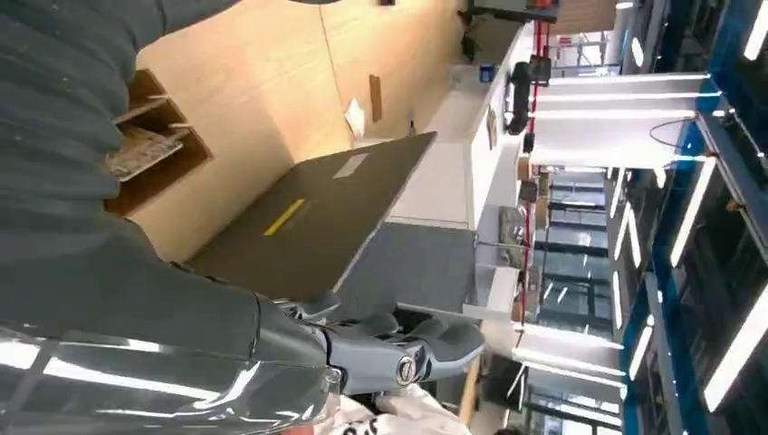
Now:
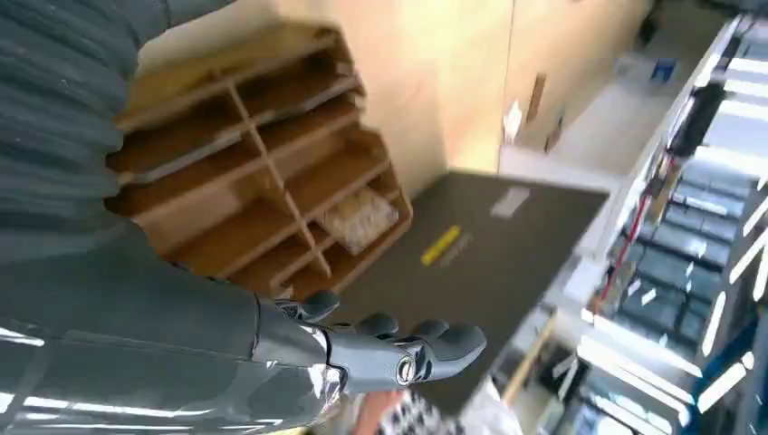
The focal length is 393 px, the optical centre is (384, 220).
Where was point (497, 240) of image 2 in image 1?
[338, 195]
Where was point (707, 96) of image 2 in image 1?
[520, 78]
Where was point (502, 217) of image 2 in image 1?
[342, 179]
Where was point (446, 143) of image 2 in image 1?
[285, 137]
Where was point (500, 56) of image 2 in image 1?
[321, 54]
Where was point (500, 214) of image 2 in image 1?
[340, 177]
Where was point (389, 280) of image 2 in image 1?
[231, 261]
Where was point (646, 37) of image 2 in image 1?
[470, 55]
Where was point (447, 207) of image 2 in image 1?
[294, 190]
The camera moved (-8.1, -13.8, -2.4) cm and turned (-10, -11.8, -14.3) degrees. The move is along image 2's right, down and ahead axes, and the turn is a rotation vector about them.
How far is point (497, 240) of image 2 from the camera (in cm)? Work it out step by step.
Match in image 1: (338, 195)
Lens distortion: small
Corrected for the turn = (338, 195) rotated by (10, 11.8, 14.3) degrees = (435, 124)
Parallax in y = 124 - 240 = -116 px
Pixels from centre = 124 - 220 = -96 px
Depth = (focal length * move down - pixels from centre * move ahead) / parallax = (393 * (-13.8) - (-96) * (-2.4)) / (-116) = (-5423.4 - 230.4) / (-116) = -5653.8 / (-116) = 48.7 cm
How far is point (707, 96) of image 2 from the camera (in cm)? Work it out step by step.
Match in image 1: (520, 78)
Lens distortion: small
Corrected for the turn = (520, 78) rotated by (10, 11.8, 14.3) degrees = (683, 31)
Parallax in y = 31 - 96 = -65 px
Pixels from centre = 31 - 220 = -189 px
Depth = (focal length * move down - pixels from centre * move ahead) / parallax = (393 * (-13.8) - (-189) * (-2.4)) / (-65) = (-5423.4 - 453.6) / (-65) = -5877 / (-65) = 90.4 cm
